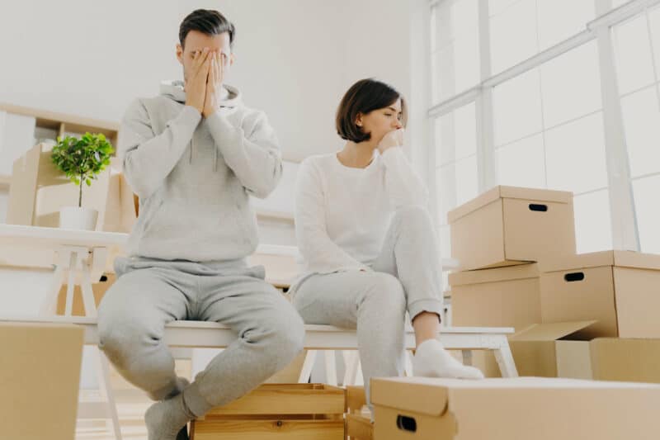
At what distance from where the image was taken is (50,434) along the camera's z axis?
0.88 m

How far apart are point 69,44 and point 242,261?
9.13 ft

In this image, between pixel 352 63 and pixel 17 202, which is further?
pixel 352 63

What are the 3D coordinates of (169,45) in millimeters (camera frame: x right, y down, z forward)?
(-1026, -1113, 3773)

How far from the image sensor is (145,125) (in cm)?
135

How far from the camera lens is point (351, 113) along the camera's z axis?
1.60 meters

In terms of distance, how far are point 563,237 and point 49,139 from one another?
2.79 m

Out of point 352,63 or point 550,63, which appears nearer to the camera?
point 550,63

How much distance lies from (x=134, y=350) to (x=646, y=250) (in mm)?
2045

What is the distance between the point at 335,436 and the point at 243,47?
334cm

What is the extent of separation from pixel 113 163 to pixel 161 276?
1470 mm

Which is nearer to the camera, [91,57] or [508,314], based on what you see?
[508,314]

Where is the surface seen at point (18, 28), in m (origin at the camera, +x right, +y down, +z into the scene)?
(-1.77, -1.09, 3.35)

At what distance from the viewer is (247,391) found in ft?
3.68

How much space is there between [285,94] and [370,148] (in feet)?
8.59

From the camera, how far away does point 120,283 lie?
1.14 meters

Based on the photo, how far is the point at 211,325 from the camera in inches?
45.4

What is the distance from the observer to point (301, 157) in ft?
13.1

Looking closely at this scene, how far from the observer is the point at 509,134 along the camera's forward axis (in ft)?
10.2

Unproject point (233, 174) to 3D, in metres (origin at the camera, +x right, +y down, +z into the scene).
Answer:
(-0.22, -0.11, 1.37)

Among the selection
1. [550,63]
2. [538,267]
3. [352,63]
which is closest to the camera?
[538,267]

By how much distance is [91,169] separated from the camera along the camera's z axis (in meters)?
2.02

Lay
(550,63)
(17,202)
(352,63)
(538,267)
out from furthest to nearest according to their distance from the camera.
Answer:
(352,63) → (550,63) → (17,202) → (538,267)
